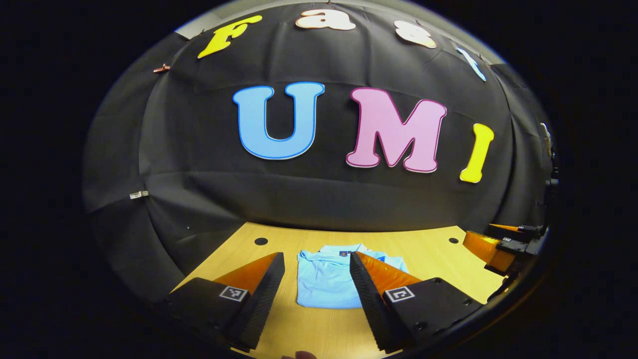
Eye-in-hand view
For the spot at pixel x=193, y=228 and the spot at pixel x=331, y=84, which is farther from the camera? spot at pixel x=193, y=228
Locate a folded shirt and estimate the distance from the camera (inches). If it isn't there, say n/a. x=326, y=278, 15.1in
